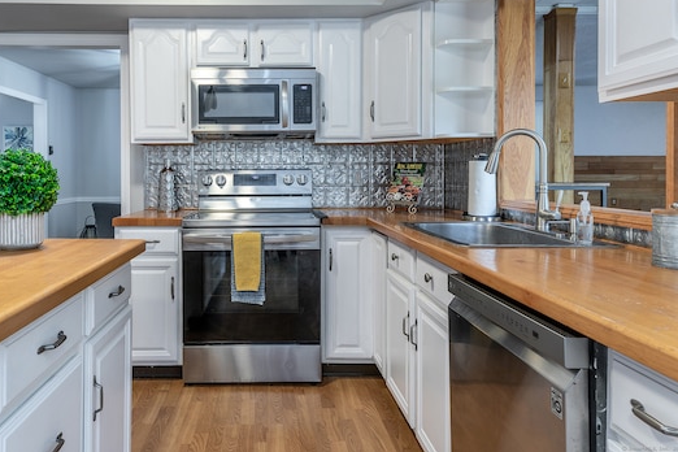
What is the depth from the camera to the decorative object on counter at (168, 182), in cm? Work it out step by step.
Edge pixels: (165, 159), (168, 213)
Physical span across the view ~ 34.4 cm
Apparent span = sqrt((168 - 165)**2 + (213 - 159)**2) = 54 px
Focal length ~ 470 px
Depth = focal length * physical span / apparent span = 470 * 34.4 / 54 = 299.4 cm
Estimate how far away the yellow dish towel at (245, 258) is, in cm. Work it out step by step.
Edge pixels: (247, 231), (247, 291)
Physical span across the view ~ 31.6 cm
Apparent span = 291 - 231 = 60 px
Depth = focal length * physical span / apparent span = 470 * 31.6 / 60 = 247.5 cm
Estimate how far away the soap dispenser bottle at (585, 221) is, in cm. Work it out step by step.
Edge pixels: (585, 191), (585, 244)
Physical span across the view ~ 17.2 cm
Apparent span = 244 - 191 = 53 px
Depth = focal length * physical span / apparent span = 470 * 17.2 / 53 = 152.5 cm
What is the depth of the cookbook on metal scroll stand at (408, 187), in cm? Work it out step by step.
Edge pixels: (410, 161), (410, 213)
Physical span across the view ~ 32.8 cm
Apparent span = 213 - 161 = 52 px
Depth = focal length * physical span / apparent span = 470 * 32.8 / 52 = 296.5 cm
